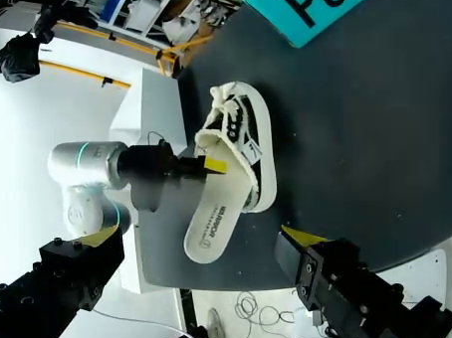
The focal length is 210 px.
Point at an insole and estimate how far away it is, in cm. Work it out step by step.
Pixel: (225, 194)
Endpoints: (201, 200), (241, 210)
Size in the image = sqrt((241 - 201)^2 + (210 - 200)^2) = 41 px
Physical size ≈ 6.4 cm
Distance from the camera = focal length * physical size / size in the image = 210 * 6.4 / 41 = 32.8 cm
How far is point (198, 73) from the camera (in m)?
0.61
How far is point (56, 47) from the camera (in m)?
1.56
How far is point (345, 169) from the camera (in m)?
0.24
